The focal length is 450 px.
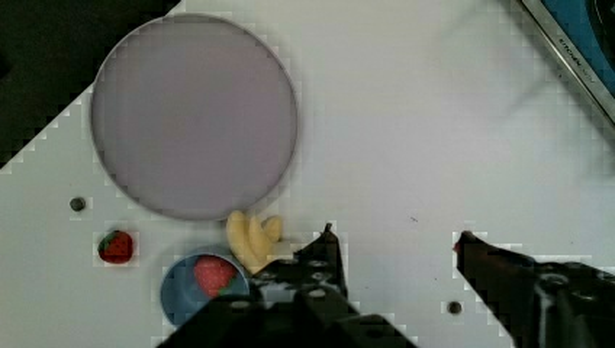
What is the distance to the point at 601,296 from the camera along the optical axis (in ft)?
0.360

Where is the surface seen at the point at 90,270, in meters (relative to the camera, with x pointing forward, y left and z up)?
(0.538, 0.268, -0.121)

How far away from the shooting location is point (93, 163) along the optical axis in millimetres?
541

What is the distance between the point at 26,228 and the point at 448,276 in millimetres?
510

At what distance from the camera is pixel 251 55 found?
54.1 cm

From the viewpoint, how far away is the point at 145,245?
537 millimetres

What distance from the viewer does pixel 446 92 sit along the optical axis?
1.811ft

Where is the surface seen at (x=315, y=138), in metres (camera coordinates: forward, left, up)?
(0.547, -0.001, 0.038)

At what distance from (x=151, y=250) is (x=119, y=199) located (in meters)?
0.073

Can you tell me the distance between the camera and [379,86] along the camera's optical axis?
55.2 centimetres

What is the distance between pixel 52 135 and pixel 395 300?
0.457 meters

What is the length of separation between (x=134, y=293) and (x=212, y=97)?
25.2 cm

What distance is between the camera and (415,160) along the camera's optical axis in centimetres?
54.7

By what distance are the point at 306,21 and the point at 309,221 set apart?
248 millimetres

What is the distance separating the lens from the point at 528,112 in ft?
1.809

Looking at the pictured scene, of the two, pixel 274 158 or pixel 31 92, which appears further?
pixel 31 92

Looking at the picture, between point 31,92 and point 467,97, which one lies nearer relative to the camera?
point 467,97

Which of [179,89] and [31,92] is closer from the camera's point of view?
[179,89]

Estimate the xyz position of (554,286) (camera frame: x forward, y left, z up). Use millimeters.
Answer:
(119, -64, -31)

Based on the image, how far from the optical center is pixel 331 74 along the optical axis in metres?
0.553

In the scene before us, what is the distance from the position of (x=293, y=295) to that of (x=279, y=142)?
0.434 meters
